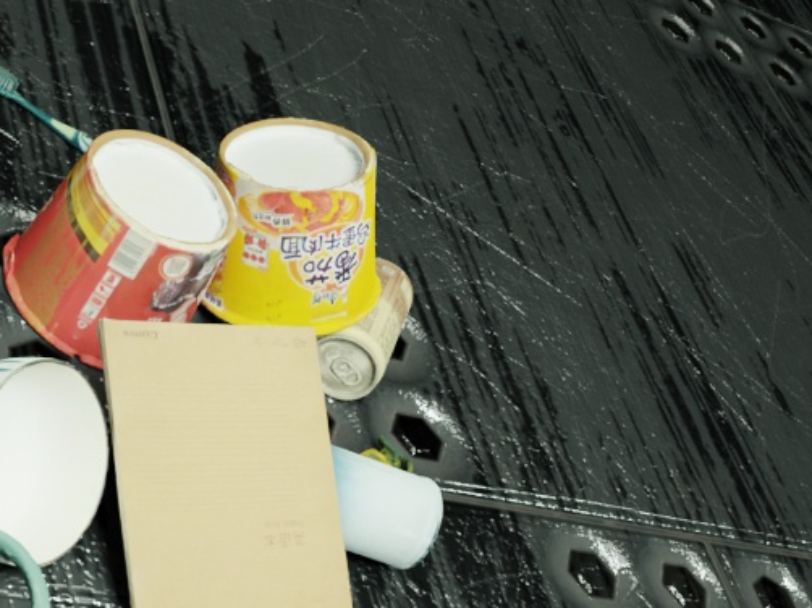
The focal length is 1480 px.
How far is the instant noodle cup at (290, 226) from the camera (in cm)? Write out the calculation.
Opposite edges: (290, 117), (290, 326)
True span ≈ 14.8 cm
Span in pixels = 326 - 117 = 209 px
Distance from the camera = focal length × true span / span in pixels = 1480 × 14.8 / 209 = 104.8 cm
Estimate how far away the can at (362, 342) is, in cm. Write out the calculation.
Opposite edges: (409, 278), (324, 392)
True span ≈ 10.6 cm
Span in pixels = √((409 - 324)² + (392 - 278)²) = 142 px
Distance from the camera = focal length × true span / span in pixels = 1480 × 10.6 / 142 = 110.5 cm
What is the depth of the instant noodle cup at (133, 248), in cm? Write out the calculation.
Opposite edges: (201, 160), (48, 342)
True span ≈ 15.8 cm
Span in pixels = √((201 - 48)² + (342 - 160)²) = 238 px
Distance from the camera = focal length × true span / span in pixels = 1480 × 15.8 / 238 = 98.3 cm
